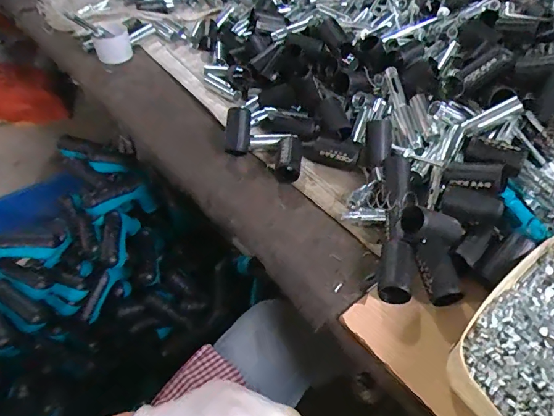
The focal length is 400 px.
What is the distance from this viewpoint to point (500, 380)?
0.322m

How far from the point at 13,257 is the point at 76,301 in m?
0.122

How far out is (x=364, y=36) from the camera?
0.644 m

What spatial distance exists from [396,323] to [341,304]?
57 millimetres

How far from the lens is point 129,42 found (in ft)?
2.473

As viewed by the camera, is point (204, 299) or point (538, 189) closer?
point (538, 189)

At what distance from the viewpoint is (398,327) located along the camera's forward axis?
39.8 cm

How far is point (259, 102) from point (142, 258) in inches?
14.55

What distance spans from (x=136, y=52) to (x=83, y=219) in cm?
33.8

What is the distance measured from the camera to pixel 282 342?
1.766 ft

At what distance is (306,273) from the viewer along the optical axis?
0.449 m

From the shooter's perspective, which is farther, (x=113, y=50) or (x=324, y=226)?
(x=113, y=50)

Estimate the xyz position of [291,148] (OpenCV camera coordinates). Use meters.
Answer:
(0.020, -0.081, 0.545)

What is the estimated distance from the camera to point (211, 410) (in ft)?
0.870

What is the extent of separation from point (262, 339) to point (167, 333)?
25.7 cm

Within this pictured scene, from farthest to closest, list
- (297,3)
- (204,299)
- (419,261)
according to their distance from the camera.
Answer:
(297,3), (204,299), (419,261)

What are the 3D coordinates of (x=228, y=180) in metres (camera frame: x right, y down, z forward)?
(-0.064, -0.037, 0.530)

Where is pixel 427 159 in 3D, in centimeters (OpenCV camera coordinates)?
(19.4, -6.3, 51.5)

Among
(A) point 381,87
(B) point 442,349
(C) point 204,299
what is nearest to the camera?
(B) point 442,349

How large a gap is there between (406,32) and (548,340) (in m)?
0.550

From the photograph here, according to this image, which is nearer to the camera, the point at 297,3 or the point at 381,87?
the point at 381,87

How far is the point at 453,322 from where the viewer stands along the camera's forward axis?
0.398 meters

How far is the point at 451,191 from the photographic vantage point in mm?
458
